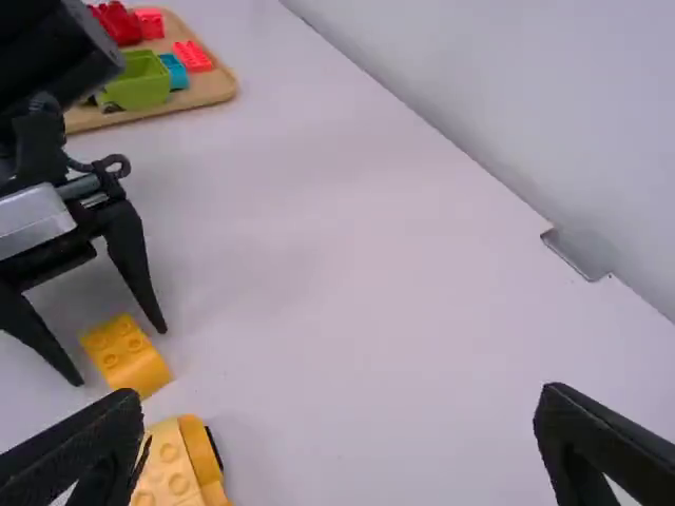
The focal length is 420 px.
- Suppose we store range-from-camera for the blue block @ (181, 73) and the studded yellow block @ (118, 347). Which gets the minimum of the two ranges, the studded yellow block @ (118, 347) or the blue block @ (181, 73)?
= the studded yellow block
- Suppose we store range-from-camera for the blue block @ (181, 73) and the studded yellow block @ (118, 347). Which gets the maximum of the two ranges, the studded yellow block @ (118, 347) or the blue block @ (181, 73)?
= the blue block
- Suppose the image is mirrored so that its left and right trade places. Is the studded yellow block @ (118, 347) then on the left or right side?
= right
